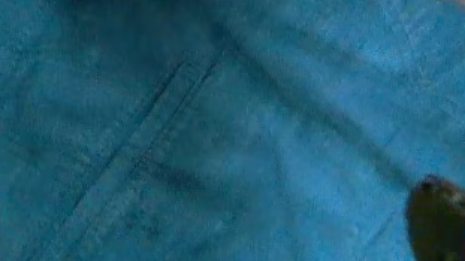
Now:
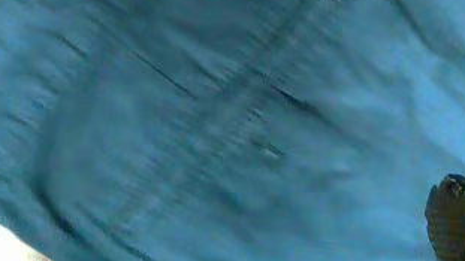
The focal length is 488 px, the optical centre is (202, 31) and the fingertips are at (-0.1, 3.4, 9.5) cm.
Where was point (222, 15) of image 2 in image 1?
[90, 93]
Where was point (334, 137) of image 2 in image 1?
[207, 202]
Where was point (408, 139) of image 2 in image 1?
[280, 197]
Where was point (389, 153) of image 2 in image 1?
[262, 212]
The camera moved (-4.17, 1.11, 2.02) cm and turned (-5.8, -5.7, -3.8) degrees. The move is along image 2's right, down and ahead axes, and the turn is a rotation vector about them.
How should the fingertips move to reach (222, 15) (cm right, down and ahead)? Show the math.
Match in image 1: (90, 93)
Lens distortion: small
Corrected for the turn = (90, 93) rotated by (5.8, 5.7, 3.8) degrees = (139, 37)
Disparity in x = 139 - 222 = -83 px
Pixels from centre = 139 - 202 = -63 px
Depth = (focal length * move right - pixels from centre * move ahead) / disparity = (488 * (-4.17) - (-63) * 2.02) / (-83) = (-2034.96 - (-127.26)) / (-83) = -1907.7 / (-83) = 23.0 cm
Right of the camera = (x - centre x) * depth / focal length = (222 - 202) * 23.0 / 488 = 0.9 cm
Down from the camera = (y - centre y) * depth / focal length = (15 - 31) * 23.0 / 488 = -0.8 cm
Offset = (right, down, depth) - fingertips = (0.9, -0.8, 23.0) - (-0.1, 3.4, 9.5) = (1.0, -4.2, 13.5) cm
Is that point where the fingertips would close? no
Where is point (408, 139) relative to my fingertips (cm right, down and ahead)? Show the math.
Match in image 1: (280, 197)
Lens distortion: small
Corrected for the turn = (280, 197) rotated by (5.8, 5.7, 3.8) degrees = (318, 153)
Disparity in x = 318 - 408 = -90 px
Pixels from centre = 318 - 202 = 116 px
Depth = (focal length * move right - pixels from centre * move ahead) / disparity = (488 * (-4.17) - 116 * 2.02) / (-90) = (-2034.96 - 234.32) / (-90) = -2269.28 / (-90) = 25.2 cm
Right of the camera = (x - centre x) * depth / focal length = (408 - 202) * 25.2 / 488 = 10.6 cm
Down from the camera = (y - centre y) * depth / focal length = (139 - 31) * 25.2 / 488 = 5.6 cm
Offset = (right, down, depth) - fingertips = (10.6, 5.6, 25.2) - (-0.1, 3.4, 9.5) = (10.7, 2.2, 15.7) cm
Is that point where the fingertips would close? no
